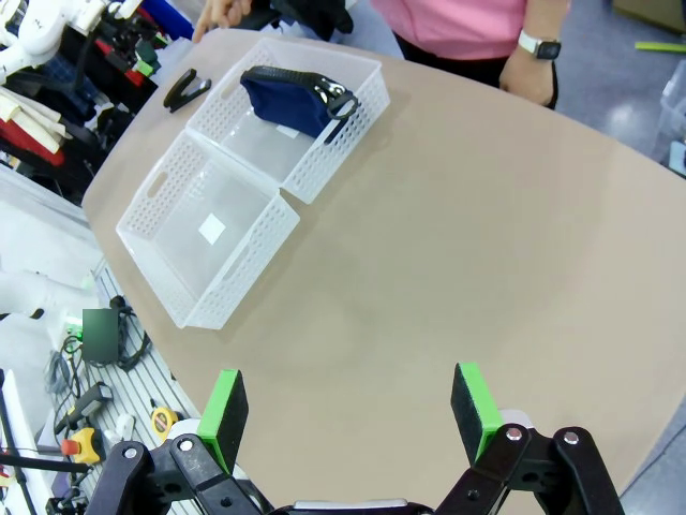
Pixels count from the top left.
(1) Report the depth value at point (504, 318).
Solution: roughly 37.2 centimeters
(2) How far off is point (505, 468) from whoever took this picture?
Solution: roughly 8.0 centimeters
(3) What's the z-distance of point (587, 445) from the camera?
Solution: roughly 8.2 centimeters
(4) Which object lies further away from the lens, point (444, 412) or point (524, 443)?
Solution: point (444, 412)
(5) Say which is nearer to the lens: point (664, 364) or point (301, 112).
Solution: point (664, 364)
(6) Point (301, 112) to point (524, 443), how far?
Solution: roughly 53.1 centimeters
